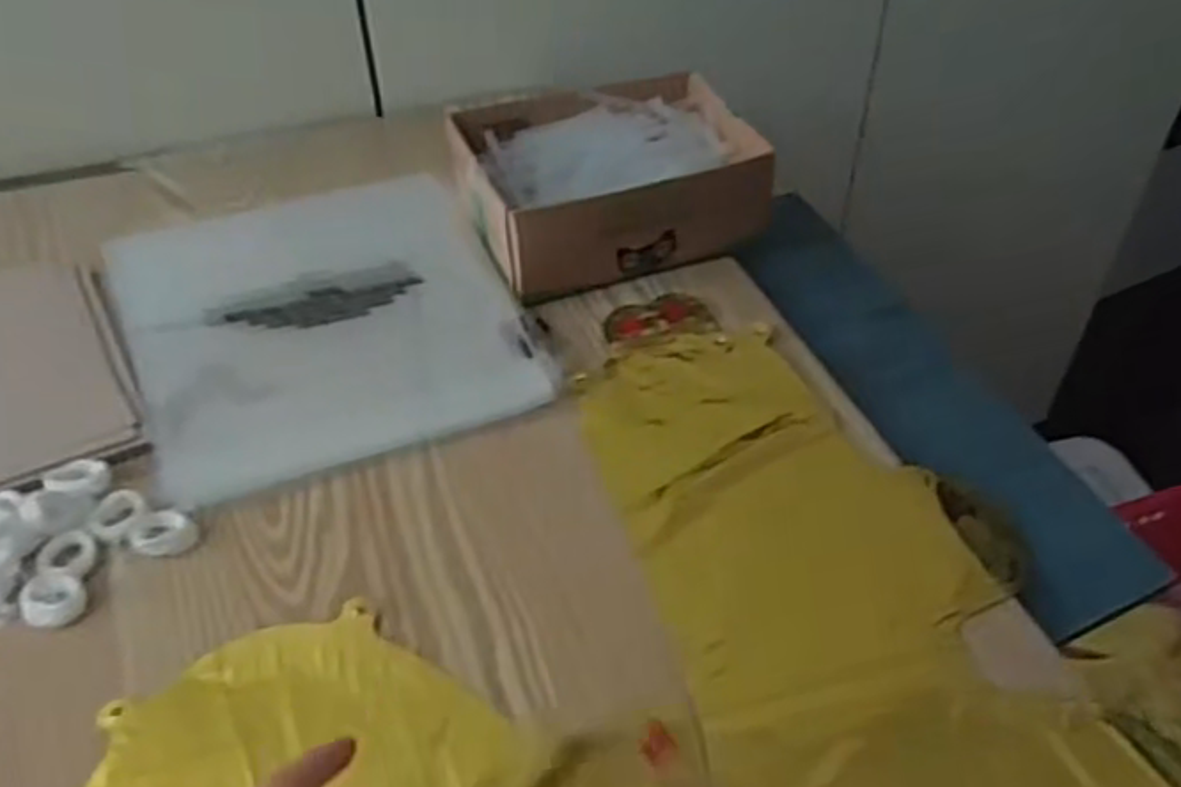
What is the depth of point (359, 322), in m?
0.613
